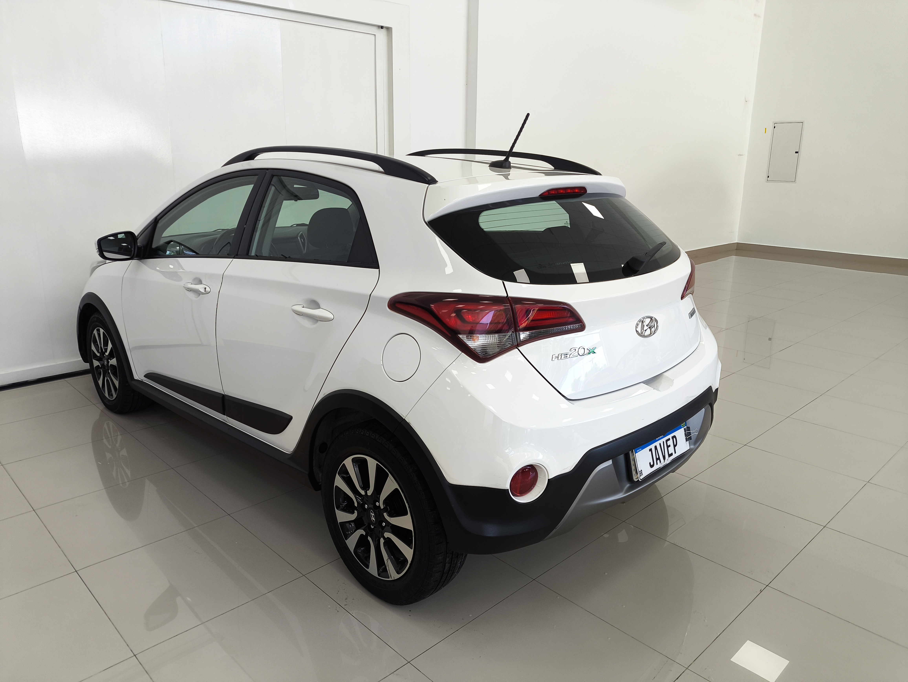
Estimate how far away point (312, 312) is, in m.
2.224
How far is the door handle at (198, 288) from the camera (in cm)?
280.9
